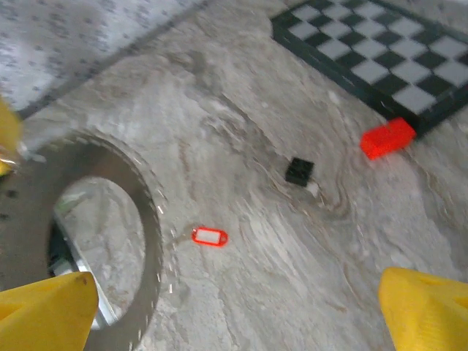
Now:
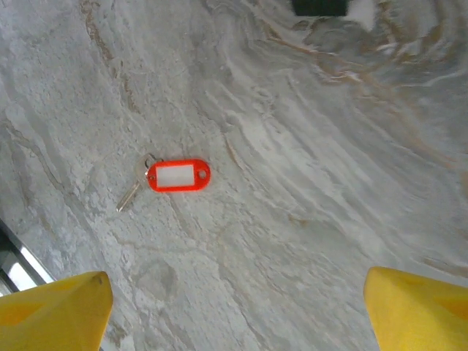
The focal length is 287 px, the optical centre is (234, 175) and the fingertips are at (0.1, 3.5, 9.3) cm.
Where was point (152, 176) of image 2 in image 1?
[194, 233]
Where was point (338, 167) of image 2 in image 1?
[292, 250]
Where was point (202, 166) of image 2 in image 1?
[224, 235]
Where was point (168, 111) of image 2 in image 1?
[212, 204]
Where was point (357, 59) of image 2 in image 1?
[308, 206]
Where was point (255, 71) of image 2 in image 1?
[262, 198]
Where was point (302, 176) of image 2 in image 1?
[274, 250]
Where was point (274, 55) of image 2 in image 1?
[272, 194]
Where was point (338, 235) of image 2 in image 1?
[287, 283]
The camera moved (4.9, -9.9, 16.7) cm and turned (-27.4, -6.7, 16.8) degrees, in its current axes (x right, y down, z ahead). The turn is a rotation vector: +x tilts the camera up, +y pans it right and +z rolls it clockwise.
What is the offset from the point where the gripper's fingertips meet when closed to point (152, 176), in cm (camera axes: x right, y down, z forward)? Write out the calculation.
Match in image 1: (194, 233)
Lens distortion: small
With the camera's turn undone = (194, 233) rotated by (27.4, 6.7, -16.8) degrees = (226, 99)
Disparity in y = 99 − 176 = -77 px
Pixels from centre = 99 − 175 = -76 px
Depth = (focal length × move down − pixels from centre × move ahead) ÷ disparity = (287 × (-9.9) − (-76) × 16.7) ÷ (-77) = (-2841.3 − (-1269.2)) ÷ (-77) = -1572.1 ÷ (-77) = 20.4 cm
Right of the camera = (x − centre x) × depth ÷ focal length = (152 − 234) × 20.4 ÷ 287 = -5.8 cm
Down from the camera = (y − centre y) × depth ÷ focal length = (176 − 175) × 20.4 ÷ 287 = 0.1 cm
Offset = (right, down, depth) − fingertips = (-5.8, 0.1, 20.4) − (0.1, 3.5, 9.3) = (-5.9, -3.4, 11.1) cm
Between the fingers? no
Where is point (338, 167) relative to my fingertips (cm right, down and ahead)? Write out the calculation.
Match in image 1: (292, 250)
Lens distortion: small
With the camera's turn undone = (292, 250) rotated by (27.4, 6.7, -16.8) degrees = (328, 86)
Disparity in y = 86 − 167 = -81 px
Pixels from centre = 86 − 175 = -89 px
Depth = (focal length × move down − pixels from centre × move ahead) ÷ disparity = (287 × (-9.9) − (-89) × 16.7) ÷ (-81) = (-2841.3 − (-1486.3)) ÷ (-81) = -1355 ÷ (-81) = 16.7 cm
Right of the camera = (x − centre x) × depth ÷ focal length = (338 − 234) × 16.7 ÷ 287 = 6.1 cm
Down from the camera = (y − centre y) × depth ÷ focal length = (167 − 175) × 16.7 ÷ 287 = -0.5 cm
Offset = (right, down, depth) − fingertips = (6.1, -0.5, 16.7) − (0.1, 3.5, 9.3) = (6.0, -4.0, 7.4) cm
Between the fingers? no
